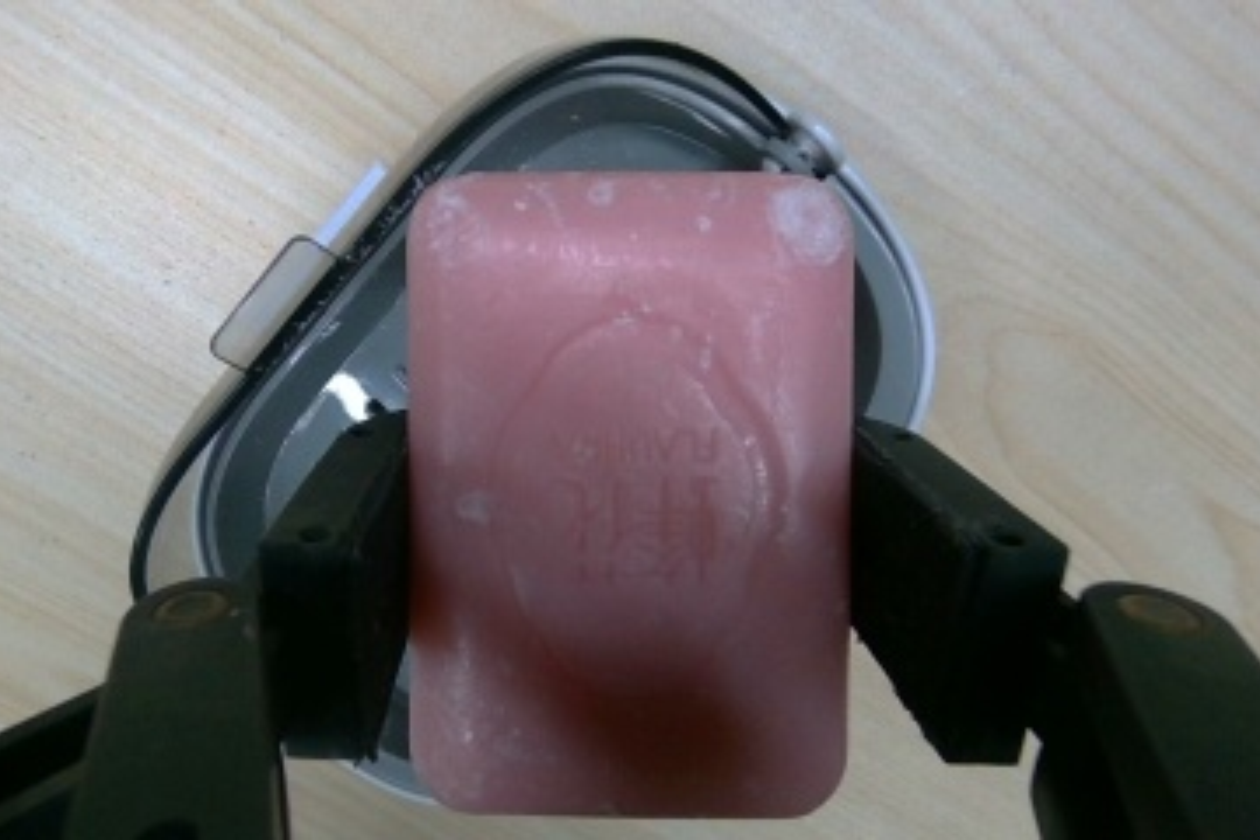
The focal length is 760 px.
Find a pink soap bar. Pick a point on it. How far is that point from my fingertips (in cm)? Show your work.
Where the fingertips would meet: at (615, 463), depth ≈ 11.2 cm
Pink soap bar: at (631, 348), depth ≈ 8.1 cm
Forward = object depth − fingertip depth = 8.1 − 11.2 = -3.1 cm
Right of the fingertips ≈ -0.1 cm
Down from the fingertips ≈ -1.4 cm
Total distance = √(forward² + right² + down²) = √((-3.1)² + (-0.1)² + (-1.4)²) = 3.4 cm
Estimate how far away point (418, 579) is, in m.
0.088
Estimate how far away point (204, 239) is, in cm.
15.8
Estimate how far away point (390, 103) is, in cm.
15.1
